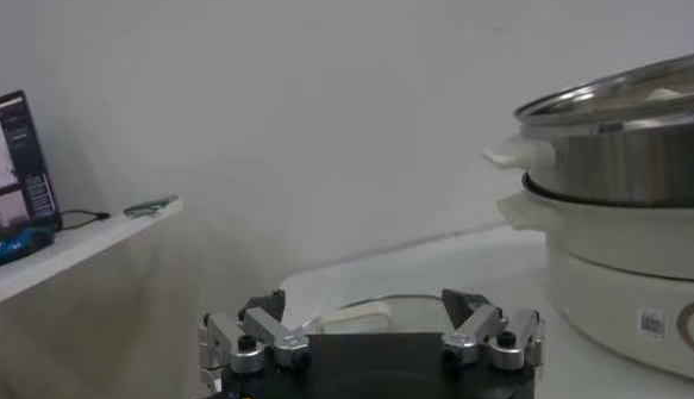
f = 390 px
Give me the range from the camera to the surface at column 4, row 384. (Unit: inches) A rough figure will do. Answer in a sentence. The estimated depth of the surface at column 4, row 384 from the camera is 36 inches.
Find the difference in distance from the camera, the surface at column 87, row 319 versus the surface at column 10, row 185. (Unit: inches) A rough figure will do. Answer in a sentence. How much farther the surface at column 87, row 319 is than the surface at column 10, row 185 from the camera: 6 inches.
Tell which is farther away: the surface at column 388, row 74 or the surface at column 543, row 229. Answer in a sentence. Of the pair the surface at column 388, row 74 and the surface at column 543, row 229, the one farther out is the surface at column 388, row 74.
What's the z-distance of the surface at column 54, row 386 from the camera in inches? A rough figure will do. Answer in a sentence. Looking through the camera, the surface at column 54, row 386 is about 36 inches away.
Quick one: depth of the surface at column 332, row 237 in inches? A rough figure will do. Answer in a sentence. The z-distance from the camera to the surface at column 332, row 237 is 29 inches.
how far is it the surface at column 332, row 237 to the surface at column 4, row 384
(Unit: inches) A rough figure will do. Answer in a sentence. The vector from the surface at column 332, row 237 to the surface at column 4, row 384 has a length of 35 inches.
